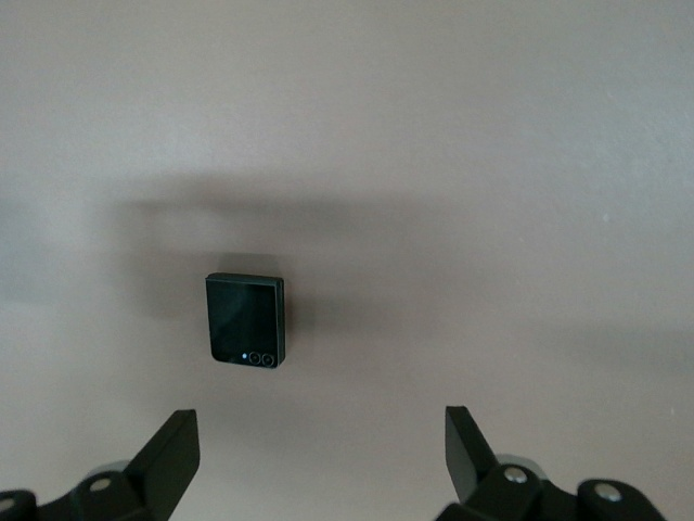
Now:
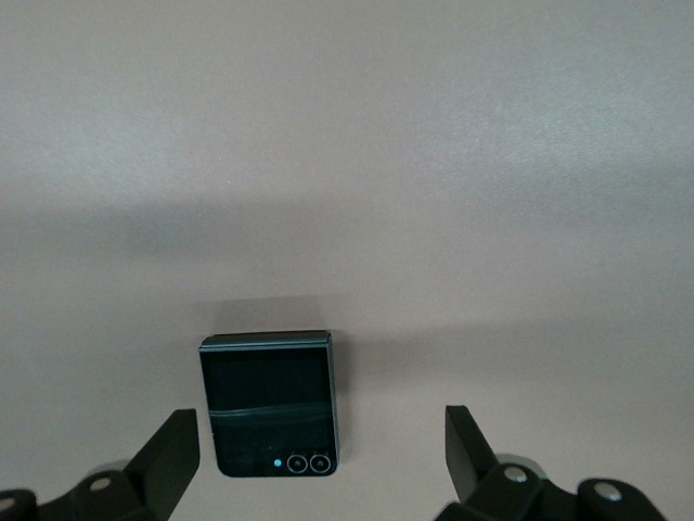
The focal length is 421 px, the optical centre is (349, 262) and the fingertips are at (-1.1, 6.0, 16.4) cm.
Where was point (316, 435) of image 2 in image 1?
[267, 341]
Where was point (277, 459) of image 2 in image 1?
[244, 353]
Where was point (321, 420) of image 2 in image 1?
[270, 332]
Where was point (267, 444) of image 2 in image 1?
[240, 343]
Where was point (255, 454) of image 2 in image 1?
[232, 347]
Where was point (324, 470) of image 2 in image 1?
[269, 364]
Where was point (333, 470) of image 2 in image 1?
[275, 366]
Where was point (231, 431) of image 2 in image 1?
[220, 330]
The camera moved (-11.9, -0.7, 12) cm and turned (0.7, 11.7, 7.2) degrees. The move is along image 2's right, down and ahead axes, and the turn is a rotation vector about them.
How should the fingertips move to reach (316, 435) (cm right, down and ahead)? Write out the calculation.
In image 1: (267, 341)
Lens distortion: small
Without the rotation = (267, 341) rotated by (-0.7, -11.7, -7.2) degrees = (185, 367)
Shift in x = 185 - 316 = -131 px
Pixels from centre = 185 - 349 = -164 px
Depth = (focal length · move right - pixels from centre · move ahead) / shift = (421 · (-11.9) - (-164) · 12) / (-131) = (-5009.9 - (-1968)) / (-131) = -3041.9 / (-131) = 23.2 cm
Right of the camera = (x - centre x) · depth / focal length = (316 - 349) · 23.2 / 421 = -1.8 cm
Down from the camera = (y - centre y) · depth / focal length = (435 - 262) · 23.2 / 421 = 9.5 cm
From the fingertips = (right, down, depth) - fingertips = (-1.8, 9.5, 23.2) - (-1.1, 6.0, 16.4) = (-0.7, 3.5, 6.8) cm
Would the fingertips close on that exact spot? no
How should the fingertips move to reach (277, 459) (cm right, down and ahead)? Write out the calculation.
In image 1: (244, 353)
Lens distortion: small
Without the rotation = (244, 353) rotated by (-0.7, -11.7, -7.2) degrees = (160, 384)
Shift in x = 160 - 277 = -117 px
Pixels from centre = 160 - 349 = -189 px
Depth = (focal length · move right - pixels from centre · move ahead) / shift = (421 · (-11.9) - (-189) · 12) / (-117) = (-5009.9 - (-2268)) / (-117) = -2741.9 / (-117) = 23.4 cm
Right of the camera ≈ -4.1 cm
Down from the camera ≈ 11.1 cm
From the fingertips = (right, down, depth) - fingertips = (-4.1, 11.1, 23.4) - (-1.1, 6.0, 16.4) = (-3.0, 5.1, 7.0) cm
Would the fingertips close on that exact spot? no
